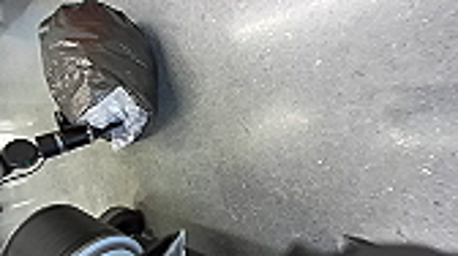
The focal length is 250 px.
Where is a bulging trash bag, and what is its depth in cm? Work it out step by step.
Pixel: (99, 66)
Opposite edges: (49, 88), (151, 59)
Size in pixels = √((151 - 49)² + (88 - 59)²) = 106 px
Actual size ≈ 22.0 cm
Distance from the camera = focal length × actual size / size in pixels = 250 × 22.0 / 106 = 51.9 cm
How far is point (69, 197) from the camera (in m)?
1.083
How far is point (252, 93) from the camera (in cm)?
47.9
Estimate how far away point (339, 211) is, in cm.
40.4
